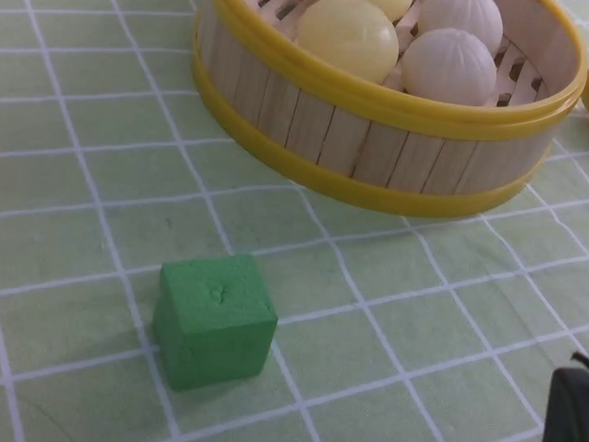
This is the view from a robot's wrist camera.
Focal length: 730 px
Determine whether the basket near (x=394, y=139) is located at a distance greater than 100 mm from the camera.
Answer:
yes
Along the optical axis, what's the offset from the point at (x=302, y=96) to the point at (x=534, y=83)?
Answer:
109 mm
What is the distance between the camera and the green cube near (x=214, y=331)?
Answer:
255 mm
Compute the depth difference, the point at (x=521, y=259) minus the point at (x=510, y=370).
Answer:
57 mm
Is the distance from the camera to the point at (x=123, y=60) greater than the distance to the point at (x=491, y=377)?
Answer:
yes
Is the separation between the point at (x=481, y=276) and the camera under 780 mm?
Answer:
yes
